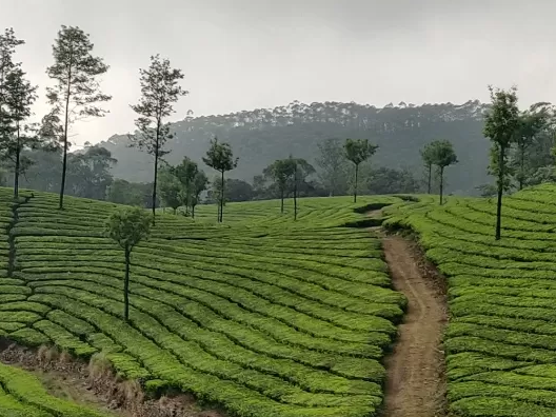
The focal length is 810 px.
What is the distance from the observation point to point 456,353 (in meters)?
27.9

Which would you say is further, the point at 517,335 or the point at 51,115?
the point at 51,115

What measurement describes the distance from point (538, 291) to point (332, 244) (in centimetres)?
1402

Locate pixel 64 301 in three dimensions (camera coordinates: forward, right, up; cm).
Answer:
(3841, -1038, -454)

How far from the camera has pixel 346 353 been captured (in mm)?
28386

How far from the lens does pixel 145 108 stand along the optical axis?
64823mm

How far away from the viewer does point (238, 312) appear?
3474 cm

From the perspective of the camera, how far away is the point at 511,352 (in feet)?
90.2

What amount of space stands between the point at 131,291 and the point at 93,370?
8.53 m

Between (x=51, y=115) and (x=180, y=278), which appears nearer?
(x=180, y=278)

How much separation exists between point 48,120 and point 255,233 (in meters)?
21.4

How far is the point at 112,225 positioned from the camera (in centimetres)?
3516

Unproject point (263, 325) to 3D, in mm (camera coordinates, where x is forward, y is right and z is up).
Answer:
(32554, -591, -4746)

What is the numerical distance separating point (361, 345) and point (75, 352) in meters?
11.7

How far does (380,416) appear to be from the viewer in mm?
24458

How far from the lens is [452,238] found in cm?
4083

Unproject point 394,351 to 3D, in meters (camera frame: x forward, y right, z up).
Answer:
(29.08, 4.08, -5.08)

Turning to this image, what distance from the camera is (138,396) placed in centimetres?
2764

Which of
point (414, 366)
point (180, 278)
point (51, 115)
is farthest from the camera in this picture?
point (51, 115)

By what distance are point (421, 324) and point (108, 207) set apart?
1474 inches

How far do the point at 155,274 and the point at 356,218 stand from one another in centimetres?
1645

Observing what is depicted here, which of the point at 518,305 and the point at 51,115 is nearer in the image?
the point at 518,305

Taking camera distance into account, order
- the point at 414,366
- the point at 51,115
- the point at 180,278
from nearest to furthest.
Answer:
the point at 414,366, the point at 180,278, the point at 51,115
